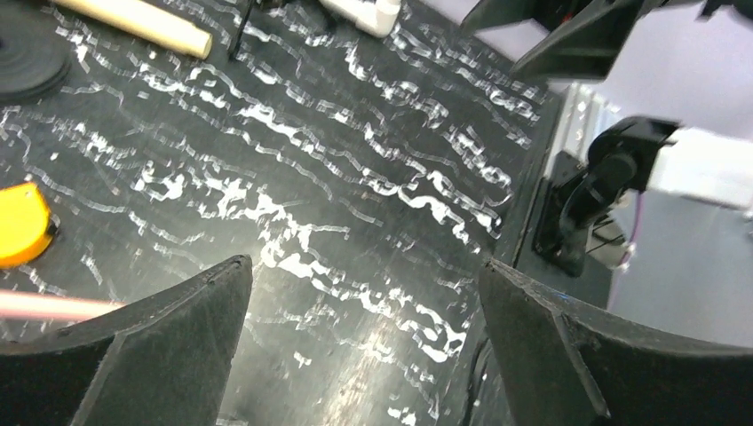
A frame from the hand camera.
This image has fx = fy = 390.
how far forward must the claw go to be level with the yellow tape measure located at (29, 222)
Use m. The axial distance from the jaws to the yellow tape measure located at (29, 222) is 0.099 m.
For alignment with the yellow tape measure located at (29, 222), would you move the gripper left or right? Compared with the jaws, the yellow tape measure located at (29, 222) is off to the left.
